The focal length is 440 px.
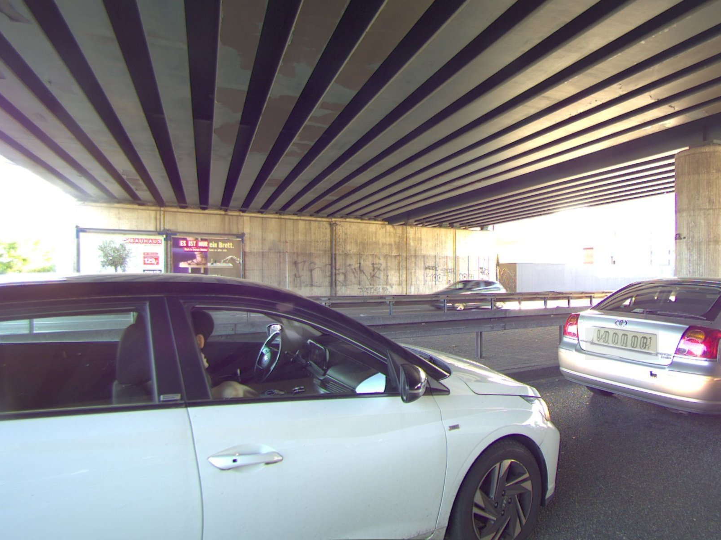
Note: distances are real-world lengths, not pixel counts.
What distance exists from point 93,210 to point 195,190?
206 inches

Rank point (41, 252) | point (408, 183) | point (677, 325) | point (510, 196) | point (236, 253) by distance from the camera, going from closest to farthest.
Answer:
point (677, 325)
point (408, 183)
point (510, 196)
point (236, 253)
point (41, 252)

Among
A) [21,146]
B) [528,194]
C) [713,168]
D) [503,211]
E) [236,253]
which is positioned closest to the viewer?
[713,168]

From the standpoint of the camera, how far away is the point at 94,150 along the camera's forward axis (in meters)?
16.7

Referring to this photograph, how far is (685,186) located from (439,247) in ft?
65.8

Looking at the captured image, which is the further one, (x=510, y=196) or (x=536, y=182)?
(x=510, y=196)

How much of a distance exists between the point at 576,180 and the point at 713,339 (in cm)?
1714

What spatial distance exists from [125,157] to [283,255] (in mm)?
11876

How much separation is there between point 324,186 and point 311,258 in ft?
26.5

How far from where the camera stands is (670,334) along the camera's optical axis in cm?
390

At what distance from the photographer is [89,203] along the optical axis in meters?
22.0

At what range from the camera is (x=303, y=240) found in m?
26.9

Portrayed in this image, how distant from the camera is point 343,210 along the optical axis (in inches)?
1101

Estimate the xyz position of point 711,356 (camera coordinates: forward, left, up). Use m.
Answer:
(3.75, -3.11, -0.73)

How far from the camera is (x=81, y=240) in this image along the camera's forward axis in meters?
21.8

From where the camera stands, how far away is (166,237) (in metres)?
23.4

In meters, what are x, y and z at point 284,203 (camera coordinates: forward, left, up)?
(27.08, 4.56, 3.85)

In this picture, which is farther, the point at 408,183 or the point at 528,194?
the point at 528,194

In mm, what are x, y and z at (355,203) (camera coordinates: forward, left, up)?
(24844, 277, 3596)

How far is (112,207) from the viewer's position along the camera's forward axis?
2240 cm

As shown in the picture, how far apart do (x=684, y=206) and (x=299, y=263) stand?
19.6m

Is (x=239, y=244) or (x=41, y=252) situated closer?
(x=239, y=244)

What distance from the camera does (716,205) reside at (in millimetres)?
11591
